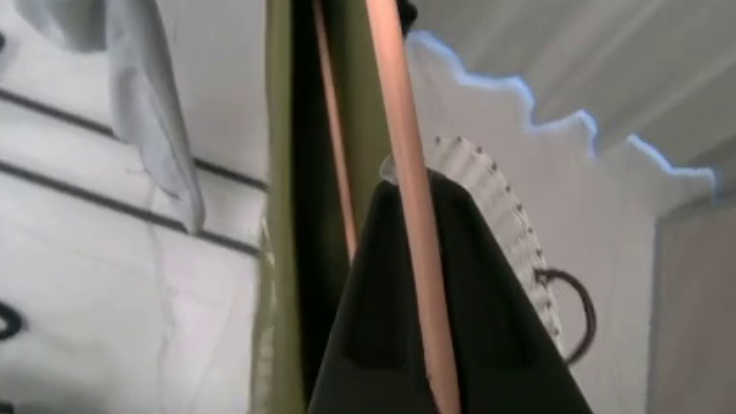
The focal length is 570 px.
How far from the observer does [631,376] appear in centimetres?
137.7

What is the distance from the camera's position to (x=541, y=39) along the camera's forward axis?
137.8 cm

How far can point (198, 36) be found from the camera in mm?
1352

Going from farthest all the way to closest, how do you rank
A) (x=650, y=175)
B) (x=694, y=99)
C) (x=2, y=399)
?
(x=650, y=175) > (x=694, y=99) > (x=2, y=399)

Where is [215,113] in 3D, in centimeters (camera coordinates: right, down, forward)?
(-34.6, -21.4, 129.5)

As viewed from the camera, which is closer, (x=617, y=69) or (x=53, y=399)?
(x=53, y=399)

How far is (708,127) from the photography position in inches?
55.58

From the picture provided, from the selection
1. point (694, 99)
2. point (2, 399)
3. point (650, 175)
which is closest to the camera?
point (2, 399)

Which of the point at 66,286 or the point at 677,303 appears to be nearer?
the point at 66,286

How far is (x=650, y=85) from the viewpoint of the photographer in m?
1.344

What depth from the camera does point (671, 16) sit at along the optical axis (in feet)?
3.772

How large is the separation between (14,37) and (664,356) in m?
1.675

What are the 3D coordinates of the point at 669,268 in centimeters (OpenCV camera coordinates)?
(79.5, 16.2, 147.8)

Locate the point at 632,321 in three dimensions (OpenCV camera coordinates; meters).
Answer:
(0.678, 0.292, 1.438)

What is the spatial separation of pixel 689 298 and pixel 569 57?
66.3 cm

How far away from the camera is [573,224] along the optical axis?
1489 millimetres

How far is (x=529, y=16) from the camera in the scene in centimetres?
131.0

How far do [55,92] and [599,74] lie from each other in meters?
1.238

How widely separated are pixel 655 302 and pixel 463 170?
0.863m

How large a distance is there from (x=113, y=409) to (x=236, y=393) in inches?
8.74

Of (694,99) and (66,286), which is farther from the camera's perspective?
(694,99)

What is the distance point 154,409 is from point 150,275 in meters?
0.256

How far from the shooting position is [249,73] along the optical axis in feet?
4.452
